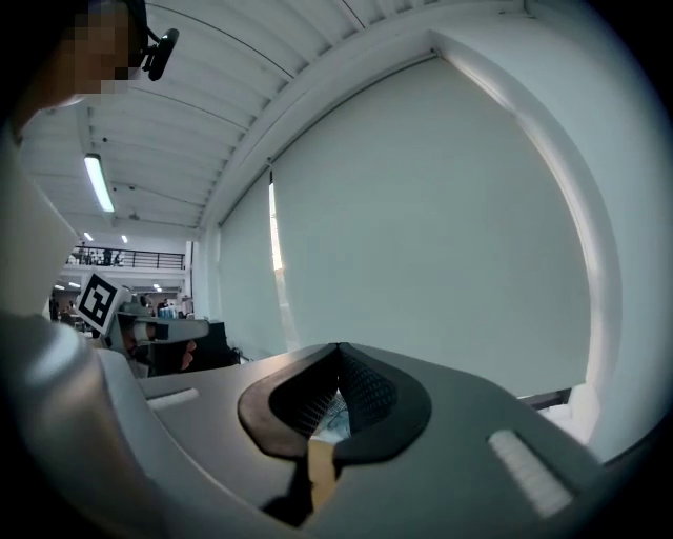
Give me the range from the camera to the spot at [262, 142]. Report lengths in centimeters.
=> 121 centimetres.
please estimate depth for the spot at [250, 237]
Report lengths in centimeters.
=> 155 centimetres.
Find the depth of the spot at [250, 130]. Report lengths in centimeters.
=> 123 centimetres.
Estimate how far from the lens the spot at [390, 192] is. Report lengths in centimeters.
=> 71 centimetres.
